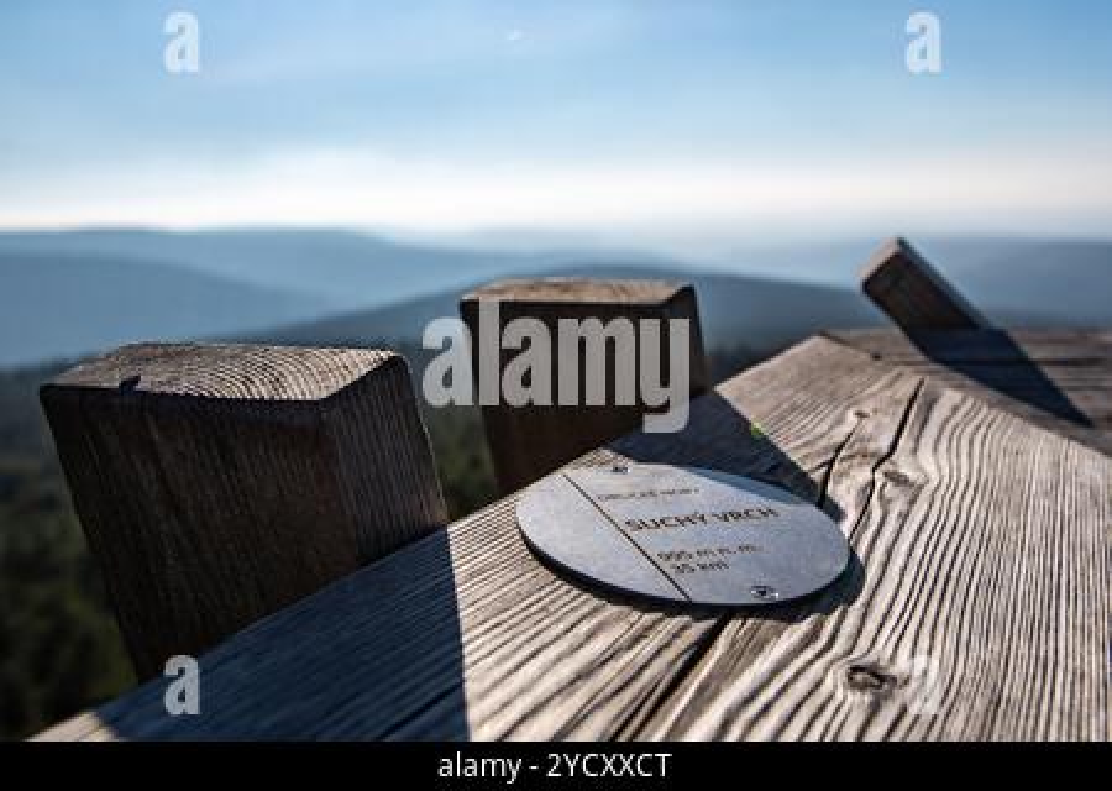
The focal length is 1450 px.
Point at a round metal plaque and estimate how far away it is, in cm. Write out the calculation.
Position in the image: (683, 535)
Edges: (517, 512), (848, 557)
Size in pixels = √((848 − 517)² + (557 − 512)²) = 334 px
Actual size ≈ 9.8 cm
Depth = focal length × actual size ÷ size in pixels = 1450 × 9.8 ÷ 334 = 42.5 cm
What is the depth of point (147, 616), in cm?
43.5
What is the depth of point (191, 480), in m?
0.401
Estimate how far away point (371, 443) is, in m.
0.406
